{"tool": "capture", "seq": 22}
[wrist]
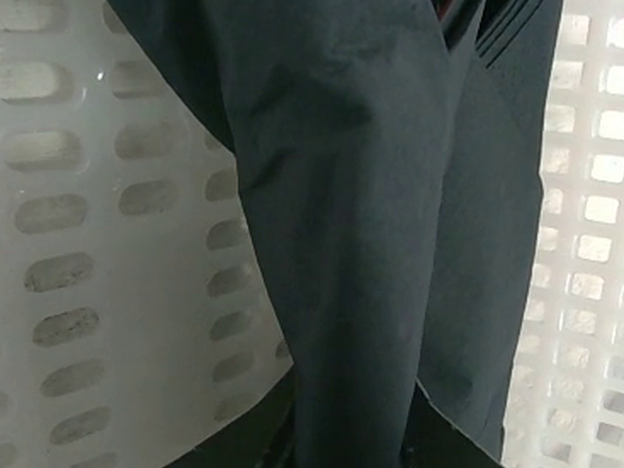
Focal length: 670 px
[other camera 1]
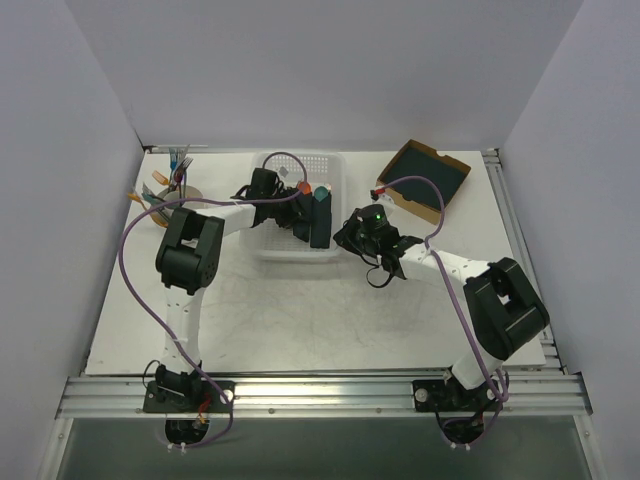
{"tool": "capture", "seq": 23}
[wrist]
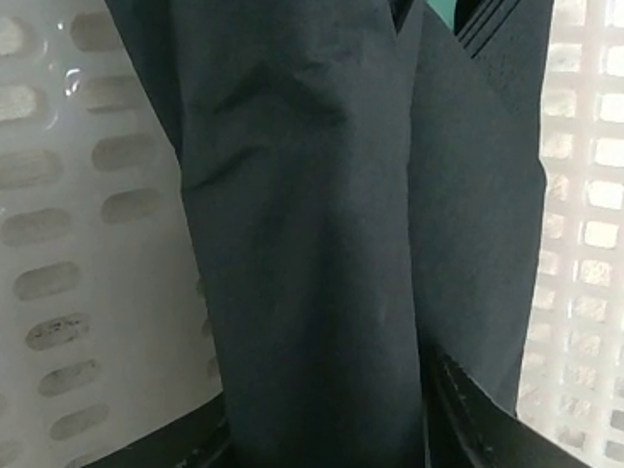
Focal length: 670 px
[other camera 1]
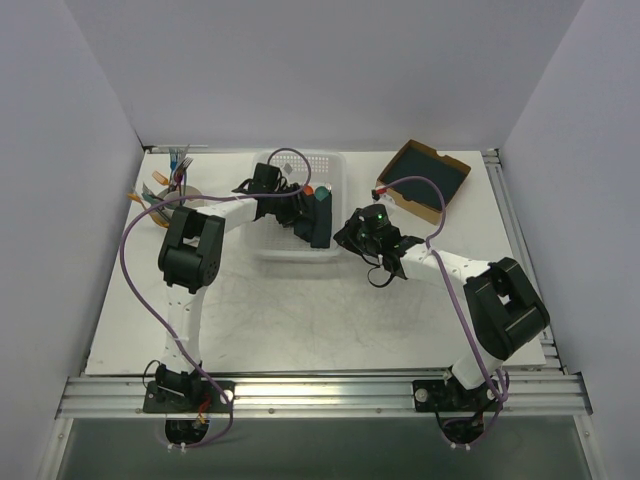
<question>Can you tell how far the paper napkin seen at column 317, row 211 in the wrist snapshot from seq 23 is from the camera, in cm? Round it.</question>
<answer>8cm.</answer>
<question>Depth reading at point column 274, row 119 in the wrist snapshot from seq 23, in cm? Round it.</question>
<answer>8cm.</answer>
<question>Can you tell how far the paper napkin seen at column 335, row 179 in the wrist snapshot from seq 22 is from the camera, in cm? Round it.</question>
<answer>8cm.</answer>
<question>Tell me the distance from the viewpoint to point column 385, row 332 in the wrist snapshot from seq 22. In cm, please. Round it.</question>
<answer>8cm.</answer>
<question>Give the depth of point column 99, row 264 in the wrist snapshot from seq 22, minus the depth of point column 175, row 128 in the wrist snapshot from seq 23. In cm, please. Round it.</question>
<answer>3cm.</answer>
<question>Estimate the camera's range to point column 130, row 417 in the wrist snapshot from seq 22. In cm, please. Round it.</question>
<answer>13cm.</answer>
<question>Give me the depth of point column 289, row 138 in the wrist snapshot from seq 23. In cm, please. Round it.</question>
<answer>8cm.</answer>
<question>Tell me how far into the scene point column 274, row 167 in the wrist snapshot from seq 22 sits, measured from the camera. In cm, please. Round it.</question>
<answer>8cm.</answer>
